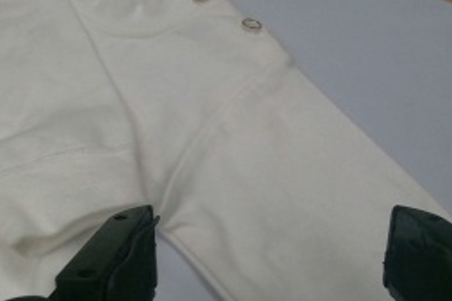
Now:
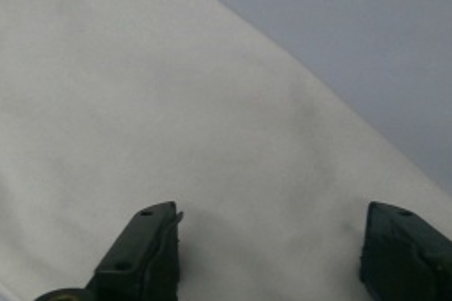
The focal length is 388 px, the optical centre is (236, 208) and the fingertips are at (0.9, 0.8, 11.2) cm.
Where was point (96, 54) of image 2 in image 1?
[291, 158]
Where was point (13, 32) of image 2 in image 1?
[239, 134]
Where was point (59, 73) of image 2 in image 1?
[266, 165]
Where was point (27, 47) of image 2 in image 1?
[247, 144]
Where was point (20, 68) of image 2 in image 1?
[241, 156]
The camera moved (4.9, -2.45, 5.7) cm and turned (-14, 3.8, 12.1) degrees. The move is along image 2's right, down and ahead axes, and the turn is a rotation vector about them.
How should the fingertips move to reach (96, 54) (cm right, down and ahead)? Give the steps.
Same point in image 1: (291, 158)
Lens distortion: small
Corrected for the turn = (291, 158) rotated by (14, -3.8, -12.1) degrees = (245, 49)
Parallax in x = 245 − 96 = 149 px
Pixels from centre = 245 − 236 = 9 px
Depth = (focal length × move right − pixels from centre × move ahead) ÷ parallax = (388 × 4.9 − 9 × 5.7) ÷ 149 = (1901.2 − 51.3) ÷ 149 = 1849.9 ÷ 149 = 12.4 cm
Right of the camera = (x − centre x) × depth ÷ focal length = (96 − 236) × 12.4 ÷ 388 = -4.5 cm
Down from the camera = (y − centre y) × depth ÷ focal length = (54 − 208) × 12.4 ÷ 388 = -4.9 cm
Offset = (right, down, depth) − fingertips = (-4.5, -4.9, 12.4) − (0.9, 0.8, 11.2) = (-5.4, -5.7, 1.2) cm
Between the fingers? no
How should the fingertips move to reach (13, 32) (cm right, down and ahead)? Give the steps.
Same point in image 1: (239, 134)
Lens distortion: small
Corrected for the turn = (239, 134) rotated by (14, -3.8, -12.1) degrees = (185, 33)
Parallax in x = 185 − 13 = 172 px
Pixels from centre = 185 − 236 = -51 px
Depth = (focal length × move right − pixels from centre × move ahead) ÷ parallax = (388 × 4.9 − (-51) × 5.7) ÷ 172 = (1901.2 − (-290.7)) ÷ 172 = 2191.9 ÷ 172 = 12.7 cm
Right of the camera = (x − centre x) × depth ÷ focal length = (13 − 236) × 12.7 ÷ 388 = -7.3 cm
Down from the camera = (y − centre y) × depth ÷ focal length = (32 − 208) × 12.7 ÷ 388 = -5.8 cm
Offset = (right, down, depth) − fingertips = (-7.3, -5.8, 12.7) − (0.9, 0.8, 11.2) = (-8.2, -6.6, 1.5) cm
Between the fingers? no
